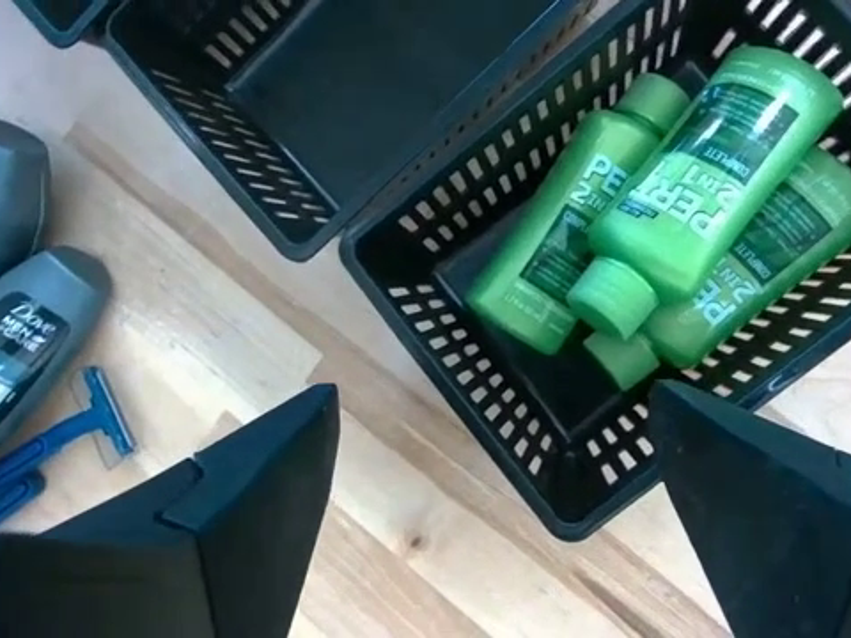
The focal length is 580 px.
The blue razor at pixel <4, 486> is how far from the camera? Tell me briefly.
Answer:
Estimated at 24.3 cm.
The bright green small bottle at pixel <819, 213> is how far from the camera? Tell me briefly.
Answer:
Estimated at 17.5 cm.
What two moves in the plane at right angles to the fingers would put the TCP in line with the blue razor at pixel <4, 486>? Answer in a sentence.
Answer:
Go 20.1 cm left and 9.6 cm down.
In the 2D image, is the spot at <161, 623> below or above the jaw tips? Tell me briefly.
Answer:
The spot at <161, 623> appears below the jaw tips in the 2D image.
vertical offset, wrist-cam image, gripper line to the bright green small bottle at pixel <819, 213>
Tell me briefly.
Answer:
Estimate: 2.4 cm up.
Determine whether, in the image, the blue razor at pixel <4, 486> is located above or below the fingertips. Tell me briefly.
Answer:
In the image, the blue razor at pixel <4, 486> is below the fingertips.
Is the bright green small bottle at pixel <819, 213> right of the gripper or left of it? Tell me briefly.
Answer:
Easy: right.
